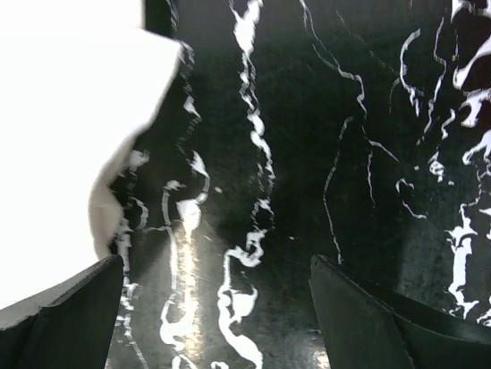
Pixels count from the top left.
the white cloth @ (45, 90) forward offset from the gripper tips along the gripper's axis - 13.0 cm.
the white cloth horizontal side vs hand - Left.
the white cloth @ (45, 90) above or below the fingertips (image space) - Above.
